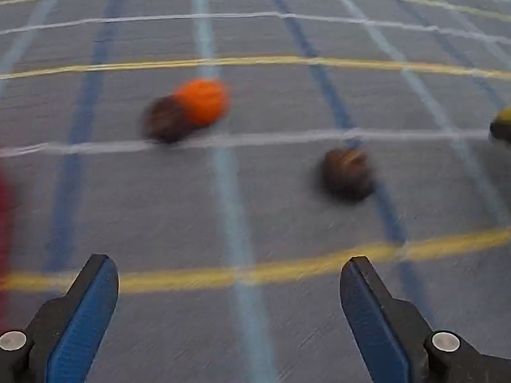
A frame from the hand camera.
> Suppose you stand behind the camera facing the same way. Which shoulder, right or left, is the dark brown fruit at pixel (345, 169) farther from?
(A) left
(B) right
(A) left
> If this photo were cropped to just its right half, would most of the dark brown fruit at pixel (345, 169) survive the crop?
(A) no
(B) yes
(B) yes
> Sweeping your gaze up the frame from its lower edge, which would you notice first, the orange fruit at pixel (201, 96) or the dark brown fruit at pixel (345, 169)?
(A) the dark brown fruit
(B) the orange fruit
(A) the dark brown fruit
